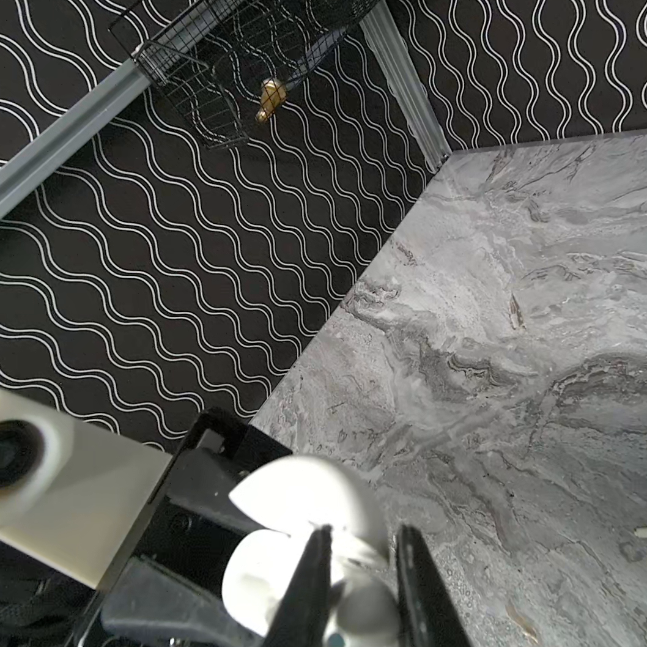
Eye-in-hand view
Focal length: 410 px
Image up/down needed from the tool axis for the case at column 254, row 575: down
pre-approach TCP alignment for the white earbud at column 362, row 616: right: 0.000 metres, down: 0.002 metres
the case at column 254, row 575 forward separation from the gripper tips along the approach axis: 0.006 metres
